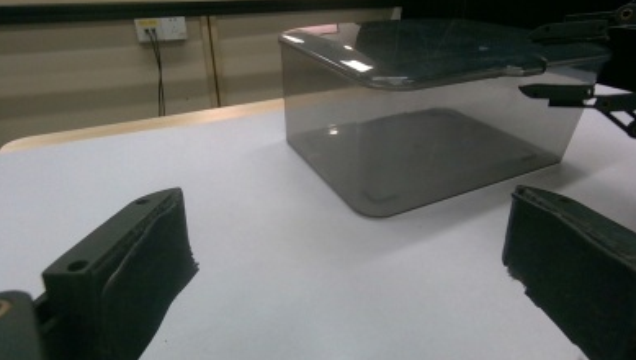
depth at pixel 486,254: 22.8 cm
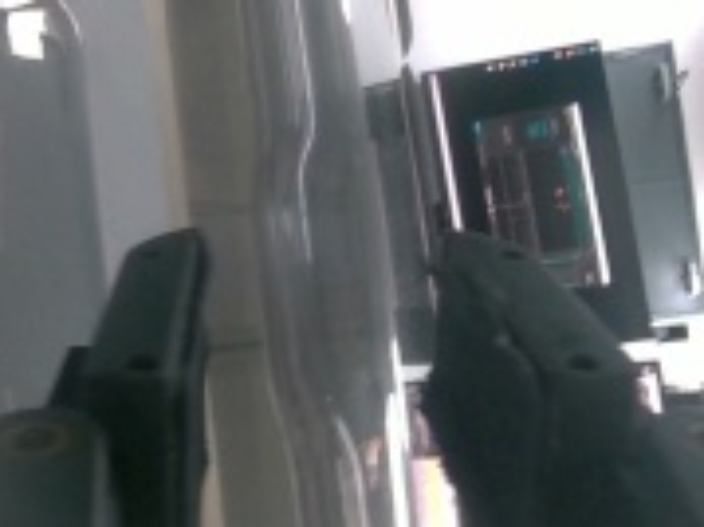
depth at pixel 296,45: 9.7 cm
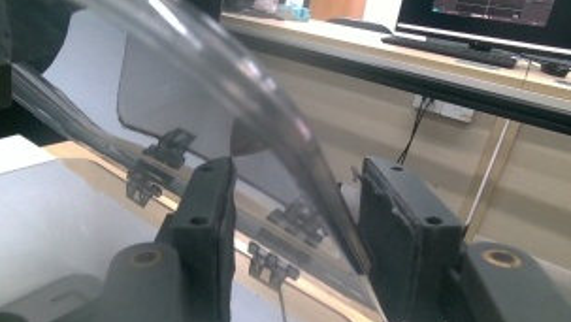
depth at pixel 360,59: 101.9 cm
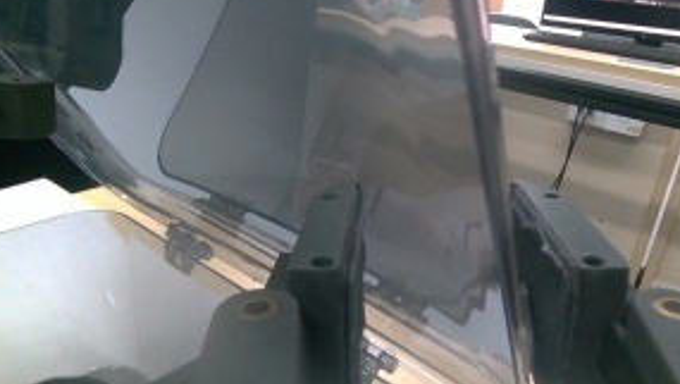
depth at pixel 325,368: 8.2 cm
